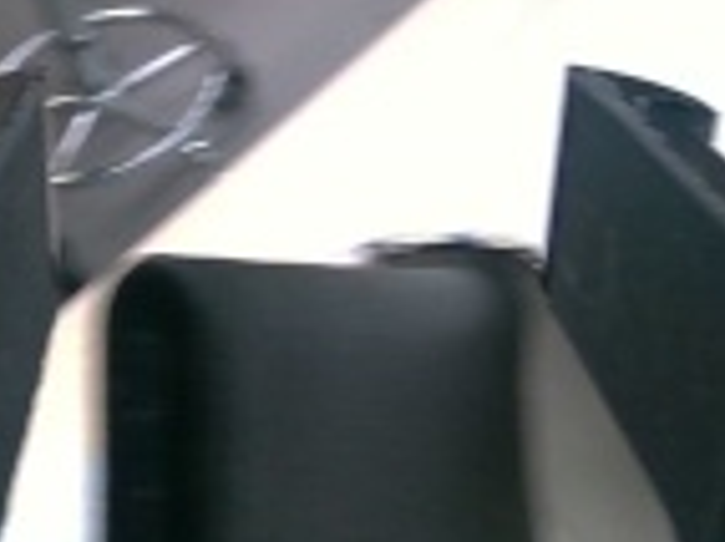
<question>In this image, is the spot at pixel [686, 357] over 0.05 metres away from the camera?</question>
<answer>yes</answer>
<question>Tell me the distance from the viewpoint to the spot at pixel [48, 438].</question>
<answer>40.0 centimetres</answer>
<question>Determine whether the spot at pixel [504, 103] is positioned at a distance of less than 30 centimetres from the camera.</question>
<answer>no</answer>
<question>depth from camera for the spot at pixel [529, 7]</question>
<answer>52.6 centimetres</answer>
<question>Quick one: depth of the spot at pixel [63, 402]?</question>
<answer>41.0 centimetres</answer>
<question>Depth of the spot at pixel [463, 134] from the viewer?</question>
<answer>47.1 centimetres</answer>
